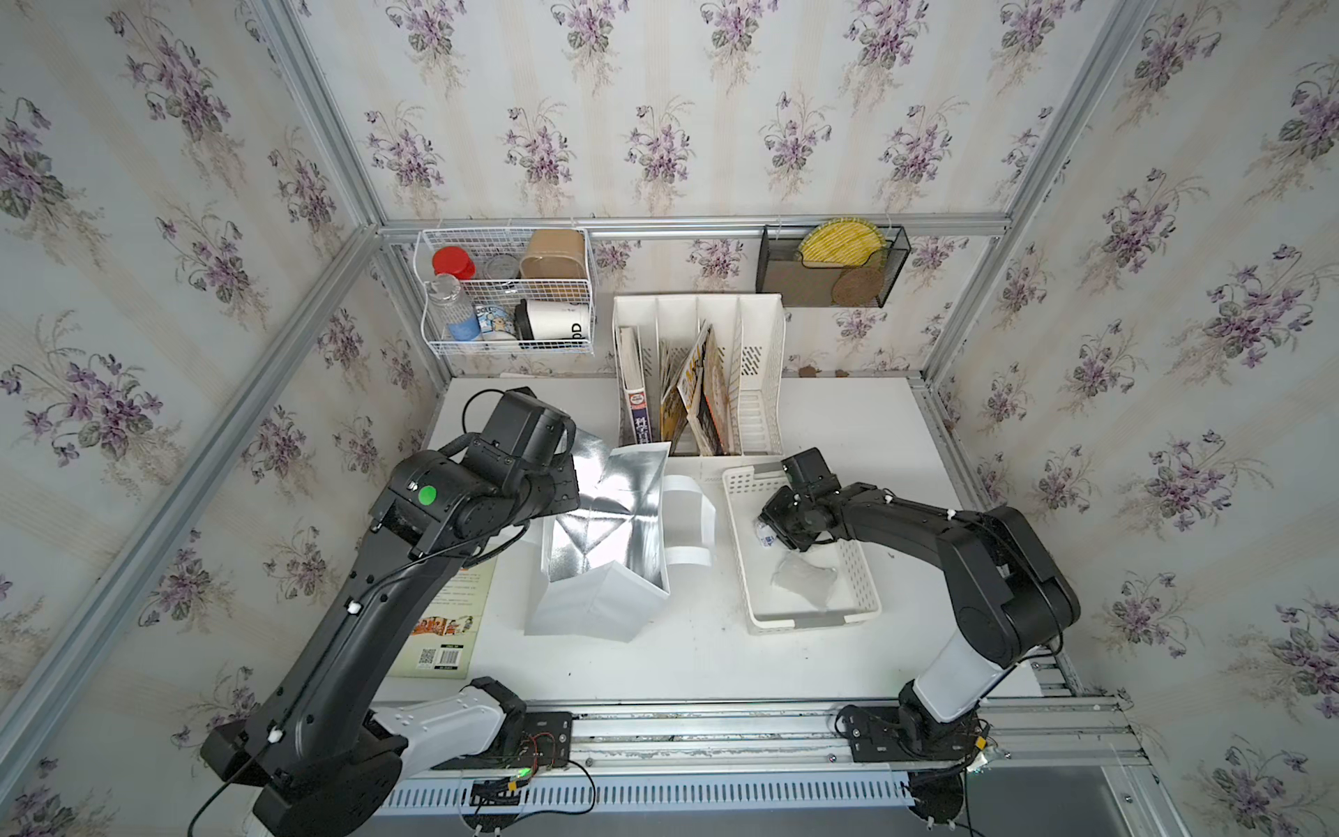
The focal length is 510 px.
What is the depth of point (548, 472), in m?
0.561
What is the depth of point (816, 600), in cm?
87.2
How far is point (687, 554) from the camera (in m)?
0.683
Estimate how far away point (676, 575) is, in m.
0.908
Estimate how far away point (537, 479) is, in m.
0.517
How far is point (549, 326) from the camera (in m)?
0.949
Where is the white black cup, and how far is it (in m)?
(537, 319), 0.951 m
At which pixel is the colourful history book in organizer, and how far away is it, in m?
(715, 427), 0.954 m
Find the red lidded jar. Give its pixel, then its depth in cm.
(453, 260), 93.1 cm
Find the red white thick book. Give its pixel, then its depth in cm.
(636, 392), 86.3 cm
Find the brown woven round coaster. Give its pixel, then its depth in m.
(860, 285), 0.983 m
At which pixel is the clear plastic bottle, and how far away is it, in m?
(457, 315), 0.929 m
